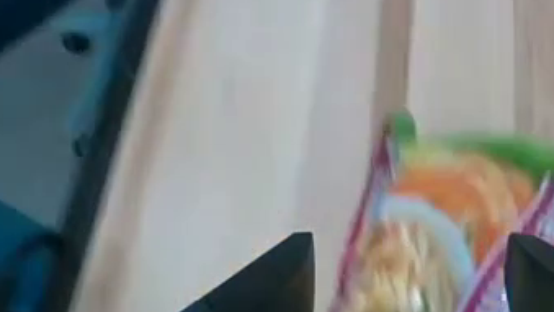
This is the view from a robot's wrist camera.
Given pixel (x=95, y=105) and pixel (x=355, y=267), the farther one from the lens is pixel (x=95, y=105).
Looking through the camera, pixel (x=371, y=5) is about 24.6 cm away.
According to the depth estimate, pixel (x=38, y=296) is 24.6 cm from the camera.
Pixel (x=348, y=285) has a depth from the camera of 16.6 cm.
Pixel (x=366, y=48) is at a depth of 23.6 cm.
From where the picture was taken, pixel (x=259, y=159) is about 23.6 cm away.
